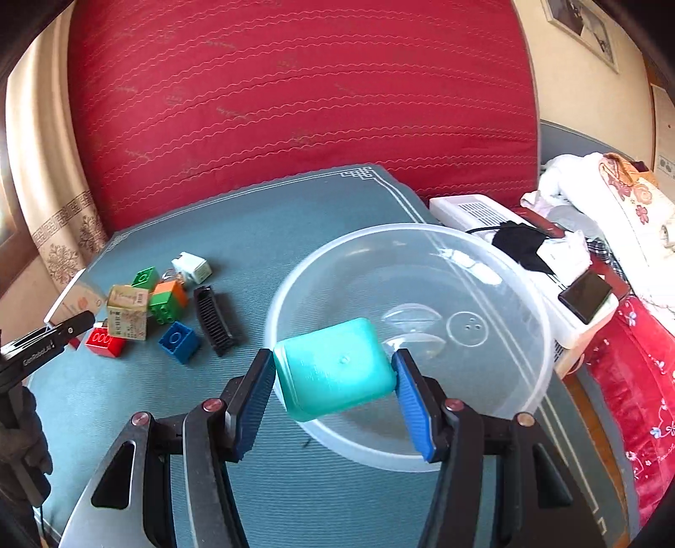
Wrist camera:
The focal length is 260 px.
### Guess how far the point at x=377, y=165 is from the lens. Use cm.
I'd say 56.7 centimeters.

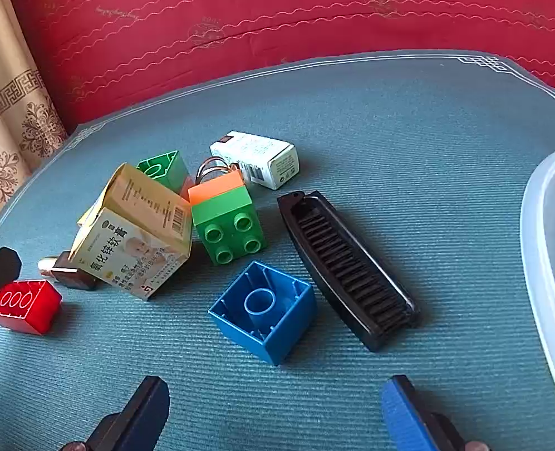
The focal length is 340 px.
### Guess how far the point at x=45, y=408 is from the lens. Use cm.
I'd say 13.5 centimeters.

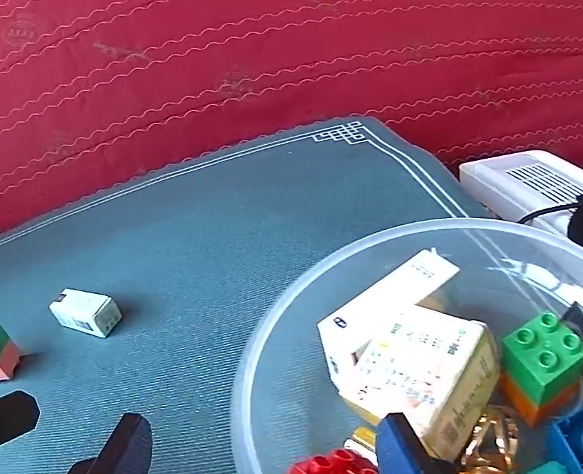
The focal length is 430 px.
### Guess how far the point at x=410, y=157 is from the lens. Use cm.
I'd say 44.2 centimeters.

